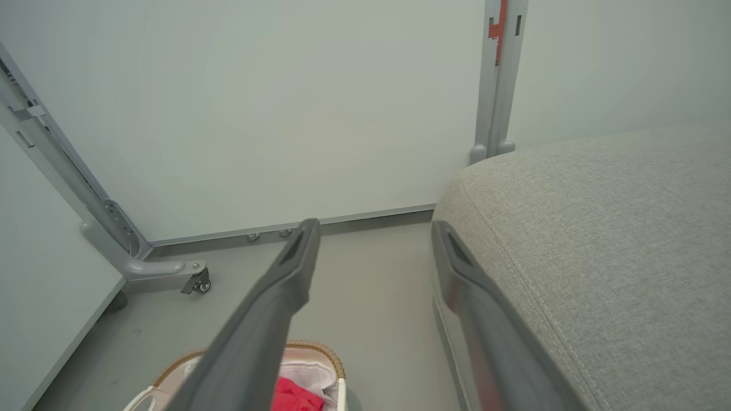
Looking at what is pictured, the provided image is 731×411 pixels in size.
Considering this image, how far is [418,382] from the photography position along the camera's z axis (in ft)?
1.595

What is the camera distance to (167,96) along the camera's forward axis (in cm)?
58.4

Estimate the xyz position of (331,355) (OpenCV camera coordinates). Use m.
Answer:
(-0.048, 0.214, 0.394)

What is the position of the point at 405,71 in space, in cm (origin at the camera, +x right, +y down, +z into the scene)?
(8.5, -28.0, 58.4)

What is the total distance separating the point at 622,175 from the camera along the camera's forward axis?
0.299 meters

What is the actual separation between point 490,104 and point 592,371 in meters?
0.579

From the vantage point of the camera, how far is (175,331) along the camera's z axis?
64.5 centimetres

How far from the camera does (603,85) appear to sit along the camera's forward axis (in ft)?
1.996

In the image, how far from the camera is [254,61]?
0.557 metres

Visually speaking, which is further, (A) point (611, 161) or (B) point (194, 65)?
(B) point (194, 65)

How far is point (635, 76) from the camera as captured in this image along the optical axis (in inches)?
23.47

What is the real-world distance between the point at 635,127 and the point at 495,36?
0.440 metres

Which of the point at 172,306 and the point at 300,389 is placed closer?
the point at 300,389

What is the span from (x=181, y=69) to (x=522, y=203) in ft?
2.173

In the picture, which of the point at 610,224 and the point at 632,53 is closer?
the point at 610,224

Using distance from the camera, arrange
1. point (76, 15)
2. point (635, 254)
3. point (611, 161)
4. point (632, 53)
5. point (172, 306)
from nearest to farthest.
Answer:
point (635, 254) → point (611, 161) → point (76, 15) → point (632, 53) → point (172, 306)

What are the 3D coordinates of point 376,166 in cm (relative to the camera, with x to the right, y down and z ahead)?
(2.9, -9.6, 70.4)

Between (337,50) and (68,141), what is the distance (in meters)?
0.665

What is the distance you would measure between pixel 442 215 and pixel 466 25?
1.307ft

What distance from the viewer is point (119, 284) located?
676 millimetres

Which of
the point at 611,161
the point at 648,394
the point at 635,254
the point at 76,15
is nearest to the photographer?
the point at 648,394

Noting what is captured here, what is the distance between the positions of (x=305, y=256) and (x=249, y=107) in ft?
2.016

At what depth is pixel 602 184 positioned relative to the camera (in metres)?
0.295
